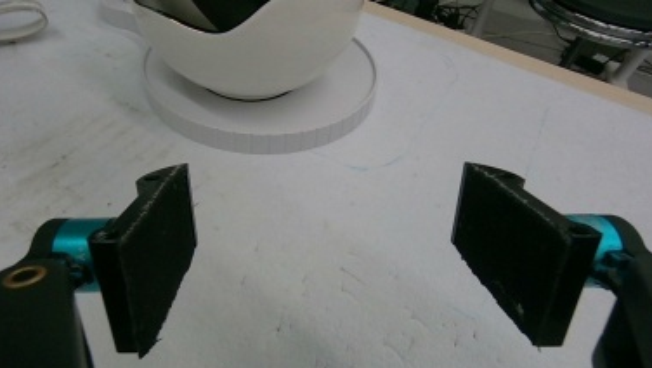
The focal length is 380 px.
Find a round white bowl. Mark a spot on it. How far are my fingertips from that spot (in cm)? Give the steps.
Where the fingertips would meet: pixel (323, 237), depth ≈ 11.2 cm
Round white bowl: pixel (252, 63), depth ≈ 19.2 cm
Ahead = object depth - fingertip depth = 19.2 - 11.2 = 8.0 cm
Right of the fingertips ≈ -3.0 cm
Down from the fingertips ≈ -8.3 cm
Straight-line distance = sqrt(ahead^2 + right^2 + down^2) = sqrt(8.0^2 + (-3.0)^2 + (-8.3)^2) = 11.9 cm
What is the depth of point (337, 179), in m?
0.219
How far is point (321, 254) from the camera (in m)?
0.186
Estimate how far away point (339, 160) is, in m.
0.229
